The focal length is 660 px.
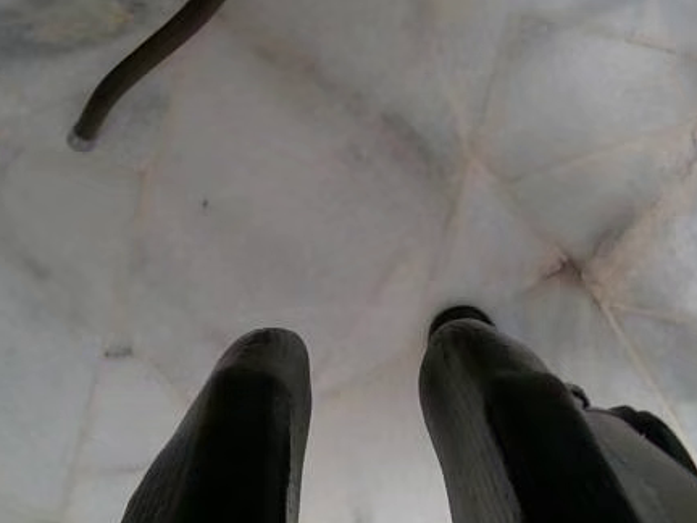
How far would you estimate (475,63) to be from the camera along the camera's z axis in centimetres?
66.4

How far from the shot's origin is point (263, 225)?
0.680 meters

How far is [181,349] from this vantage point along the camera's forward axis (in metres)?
0.685

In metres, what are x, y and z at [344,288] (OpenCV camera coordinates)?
(-0.004, 0.028, 0.668)

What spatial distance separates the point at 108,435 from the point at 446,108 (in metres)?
0.489

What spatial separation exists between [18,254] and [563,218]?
22.54 inches

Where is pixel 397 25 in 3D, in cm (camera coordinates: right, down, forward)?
(4.8, -23.3, 67.5)

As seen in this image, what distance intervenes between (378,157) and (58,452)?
1.535ft

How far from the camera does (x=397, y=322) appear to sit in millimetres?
660

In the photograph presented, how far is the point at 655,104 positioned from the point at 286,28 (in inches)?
14.40

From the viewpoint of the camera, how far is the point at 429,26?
0.671m

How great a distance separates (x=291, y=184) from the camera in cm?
67.8

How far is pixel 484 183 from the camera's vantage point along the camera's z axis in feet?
2.155

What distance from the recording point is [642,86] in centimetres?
64.6

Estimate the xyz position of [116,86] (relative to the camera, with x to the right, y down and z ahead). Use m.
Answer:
(-0.213, -0.160, 0.610)

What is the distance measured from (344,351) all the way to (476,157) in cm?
23.1

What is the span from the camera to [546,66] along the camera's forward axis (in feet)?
2.153

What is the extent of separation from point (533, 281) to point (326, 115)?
26.3 centimetres
